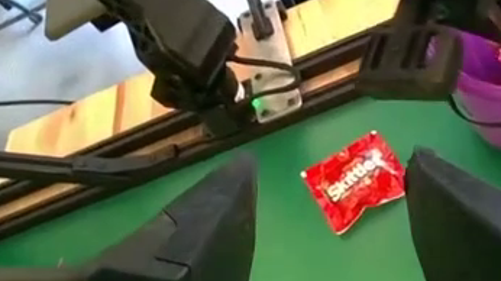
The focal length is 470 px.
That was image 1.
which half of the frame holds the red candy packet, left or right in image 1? right
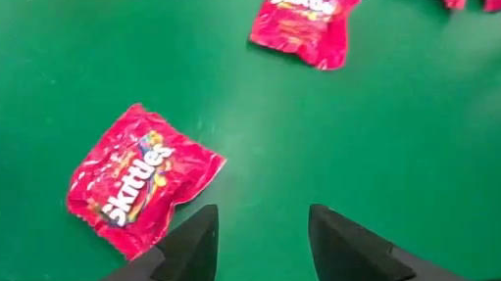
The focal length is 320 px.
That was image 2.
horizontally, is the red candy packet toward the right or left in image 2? left
